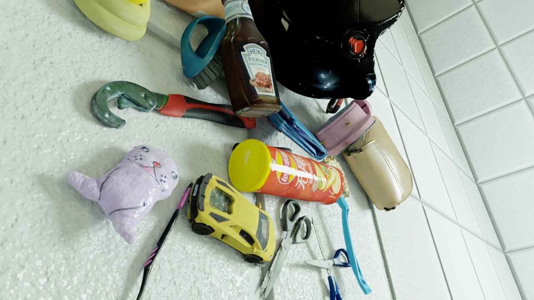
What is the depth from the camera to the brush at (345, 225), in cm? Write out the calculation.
Edge pixels: (330, 156), (368, 294)
True size across the view ≈ 25.4 cm
Size in pixels = √((368 − 330)² + (294 − 156)²) = 143 px
Focal length ≈ 380 px
Depth = focal length × true size ÷ size in pixels = 380 × 25.4 ÷ 143 = 67.5 cm
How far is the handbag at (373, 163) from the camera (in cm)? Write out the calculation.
Edge pixels: (360, 136), (400, 203)
True size across the view ≈ 17.5 cm
Size in pixels = √((400 − 360)² + (203 − 136)²) = 78 px
Depth = focal length × true size ÷ size in pixels = 380 × 17.5 ÷ 78 = 85.3 cm
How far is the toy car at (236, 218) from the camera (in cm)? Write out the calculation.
Edge pixels: (188, 195), (275, 244)
True size across the view ≈ 12.2 cm
Size in pixels = √((275 − 188)² + (244 − 195)²) = 100 px
Depth = focal length × true size ÷ size in pixels = 380 × 12.2 ÷ 100 = 46.4 cm
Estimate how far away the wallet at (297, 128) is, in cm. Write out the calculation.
Edge pixels: (276, 113), (321, 160)
True size across the view ≈ 10.6 cm
Size in pixels = √((321 − 276)² + (160 − 113)²) = 65 px
Depth = focal length × true size ÷ size in pixels = 380 × 10.6 ÷ 65 = 62.0 cm
